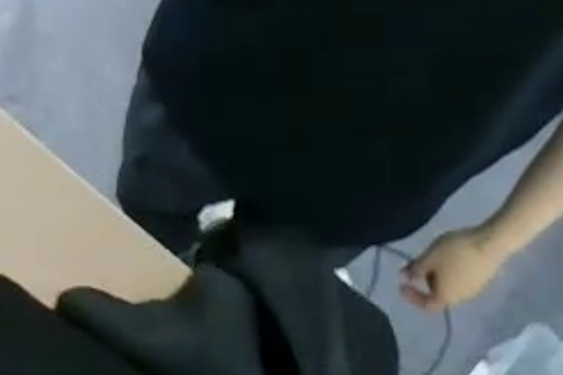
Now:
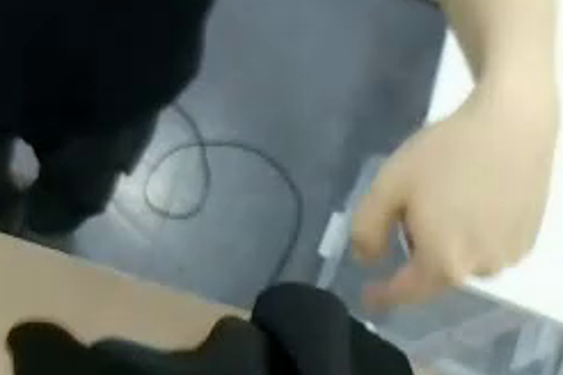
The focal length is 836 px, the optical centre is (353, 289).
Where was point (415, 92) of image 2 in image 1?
out of view
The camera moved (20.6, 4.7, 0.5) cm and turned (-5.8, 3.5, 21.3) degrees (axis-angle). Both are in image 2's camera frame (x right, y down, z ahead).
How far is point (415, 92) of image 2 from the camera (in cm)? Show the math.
In image 1: out of view, so can't triangulate
Depth by eye ≈ 196.2 cm
